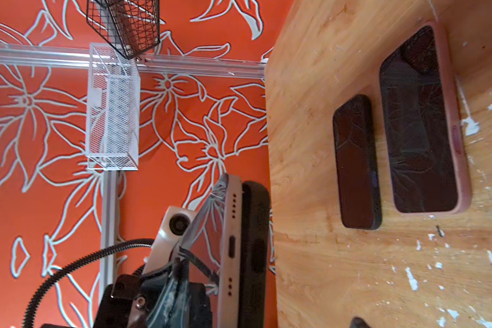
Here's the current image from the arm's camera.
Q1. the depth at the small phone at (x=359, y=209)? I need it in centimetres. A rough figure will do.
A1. The small phone at (x=359, y=209) sits about 33 centimetres away.

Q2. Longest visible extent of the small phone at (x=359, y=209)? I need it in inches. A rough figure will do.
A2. Estimated 6 inches.

